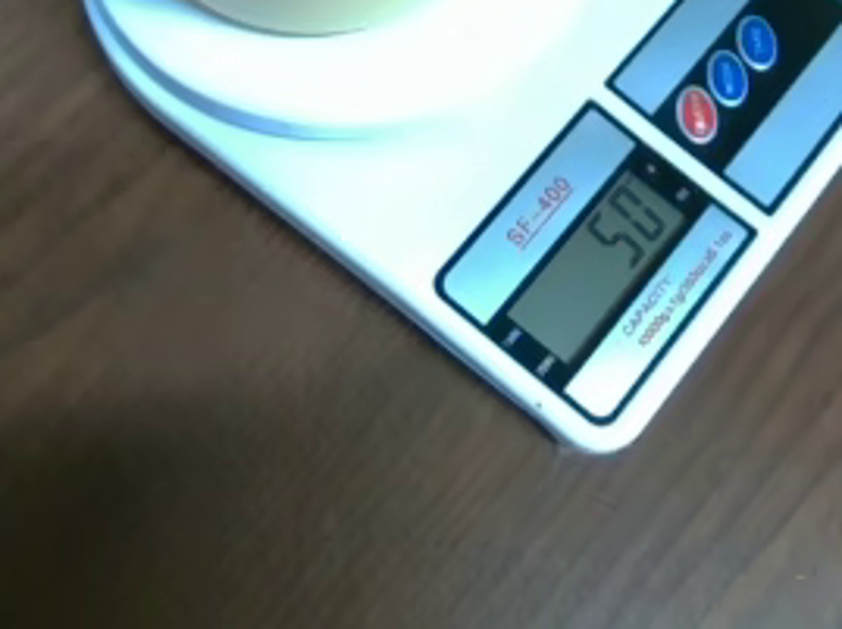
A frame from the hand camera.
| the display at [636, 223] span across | 1.9 centimetres |
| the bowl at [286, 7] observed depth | 23.0 centimetres |
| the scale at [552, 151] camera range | 26.0 centimetres |
